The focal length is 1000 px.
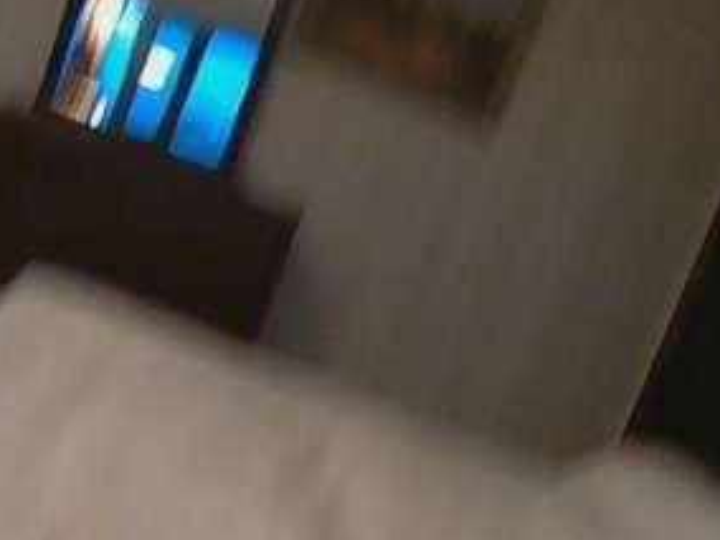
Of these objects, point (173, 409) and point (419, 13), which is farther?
point (419, 13)

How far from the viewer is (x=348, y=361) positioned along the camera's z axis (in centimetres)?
364.5

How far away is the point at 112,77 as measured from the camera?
3.374 metres

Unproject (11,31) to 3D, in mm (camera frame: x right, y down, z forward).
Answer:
(-1141, -777, 3330)

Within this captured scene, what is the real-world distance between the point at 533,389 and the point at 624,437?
42.6 cm

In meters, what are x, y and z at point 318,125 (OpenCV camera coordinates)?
(-0.142, -0.498, 3.545)

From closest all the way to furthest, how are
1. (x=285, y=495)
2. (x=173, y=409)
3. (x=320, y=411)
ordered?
1. (x=285, y=495)
2. (x=173, y=409)
3. (x=320, y=411)

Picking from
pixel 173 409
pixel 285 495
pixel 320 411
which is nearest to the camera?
pixel 285 495

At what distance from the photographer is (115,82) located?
133.01 inches

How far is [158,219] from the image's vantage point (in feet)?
9.869

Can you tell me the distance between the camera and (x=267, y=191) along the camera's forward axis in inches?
139.22

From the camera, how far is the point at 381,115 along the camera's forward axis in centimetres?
357.7

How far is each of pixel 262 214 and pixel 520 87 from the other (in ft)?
3.808

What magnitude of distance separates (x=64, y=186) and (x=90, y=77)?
0.565 meters

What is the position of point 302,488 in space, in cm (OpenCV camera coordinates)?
(-6.0, 23.7, 106.6)

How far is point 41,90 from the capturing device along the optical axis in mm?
3336

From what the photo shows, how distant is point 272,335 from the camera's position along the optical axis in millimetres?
3591

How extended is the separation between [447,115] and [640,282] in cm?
97.6

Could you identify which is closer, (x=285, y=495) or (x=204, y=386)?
(x=285, y=495)

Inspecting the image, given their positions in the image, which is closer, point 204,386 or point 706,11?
point 204,386

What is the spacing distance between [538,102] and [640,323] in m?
0.921

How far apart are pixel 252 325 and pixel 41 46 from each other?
1.185 metres

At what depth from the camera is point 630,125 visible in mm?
3739
